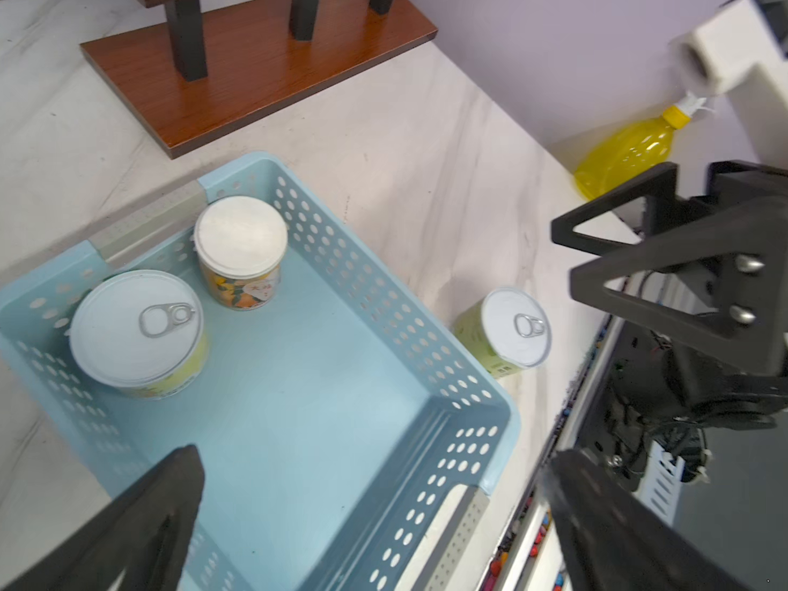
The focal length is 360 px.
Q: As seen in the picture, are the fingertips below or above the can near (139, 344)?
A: below
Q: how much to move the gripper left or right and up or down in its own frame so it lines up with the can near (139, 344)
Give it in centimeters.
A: 15.7 left, then 6.3 down
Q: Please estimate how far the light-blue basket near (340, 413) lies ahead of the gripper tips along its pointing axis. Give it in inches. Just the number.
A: 6.5
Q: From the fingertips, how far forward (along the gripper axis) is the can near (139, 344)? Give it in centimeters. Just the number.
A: 12.7
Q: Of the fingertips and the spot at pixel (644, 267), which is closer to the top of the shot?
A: the spot at pixel (644, 267)
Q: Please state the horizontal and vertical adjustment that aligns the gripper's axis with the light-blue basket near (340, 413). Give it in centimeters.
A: 3.4 left, then 16.2 down
